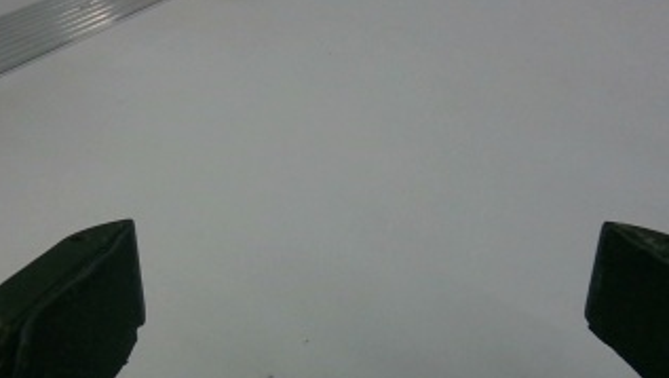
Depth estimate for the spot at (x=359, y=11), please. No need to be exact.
35cm.
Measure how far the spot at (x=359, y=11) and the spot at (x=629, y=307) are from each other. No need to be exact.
31cm.
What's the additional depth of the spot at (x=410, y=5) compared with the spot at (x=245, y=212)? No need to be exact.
15cm.
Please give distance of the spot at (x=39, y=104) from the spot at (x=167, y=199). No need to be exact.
13cm.
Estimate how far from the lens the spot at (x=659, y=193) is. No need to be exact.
20cm.
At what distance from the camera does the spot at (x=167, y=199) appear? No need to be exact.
21cm.
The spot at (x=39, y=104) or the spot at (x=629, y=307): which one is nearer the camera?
The spot at (x=629, y=307).
